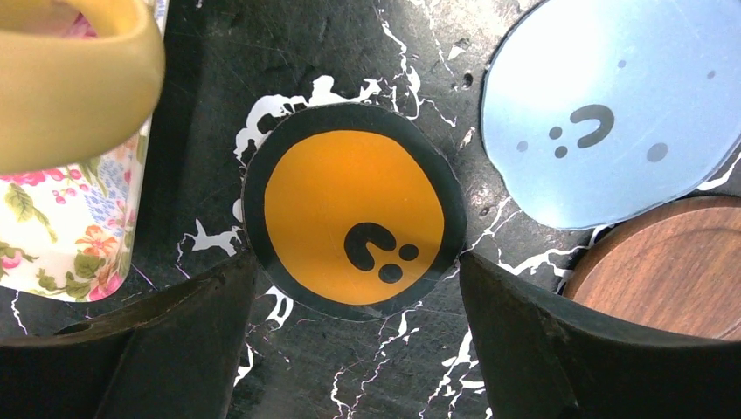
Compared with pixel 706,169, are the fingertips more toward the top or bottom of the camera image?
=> The fingertips are nearer the bottom of the camera image than pixel 706,169.
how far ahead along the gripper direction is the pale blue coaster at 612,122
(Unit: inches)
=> Something like 0.8 in.
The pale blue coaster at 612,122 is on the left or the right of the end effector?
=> Easy: right.
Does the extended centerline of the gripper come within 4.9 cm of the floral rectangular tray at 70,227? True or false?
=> False.
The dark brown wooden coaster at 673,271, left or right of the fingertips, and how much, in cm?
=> I'd say 12.4 cm to the right.
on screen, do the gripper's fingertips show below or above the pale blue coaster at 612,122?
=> In the frame, the gripper's fingertips are below the pale blue coaster at 612,122.
